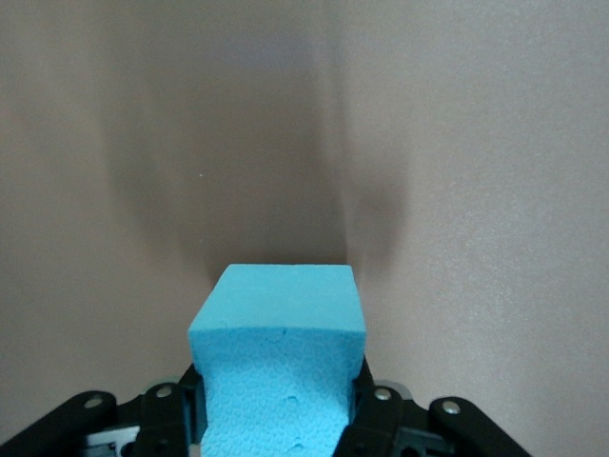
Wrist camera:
Query: Could you estimate how far the point at (520, 84) is from the camera? Report lengths in inches.
Result: 5.7 inches.
Query: Give me the depth of the point at (64, 217). Report lengths in inches.
Result: 8.2 inches.
Query: what depth is the point at (503, 220) at
Report lengths in inches.
Result: 6.3 inches.
Query: Next, the distance between the point at (64, 217) and the point at (67, 368). Report lengths in inches.
Result: 4.2 inches.
Query: How far is the point at (38, 67) from where the picture was taken? Report lengths in inches.
Result: 7.3 inches.
Query: What's the z-distance of the point at (341, 79) from the camera? Report lengths in inches.
Result: 6.2 inches.
Query: Taking 4 inches as the threshold, is the point at (445, 318) beyond it from the camera? (Y/N)
Result: Y.
Query: So how far away from us is the point at (67, 368) in this picture? Report lengths in inches.
Result: 9.6 inches.
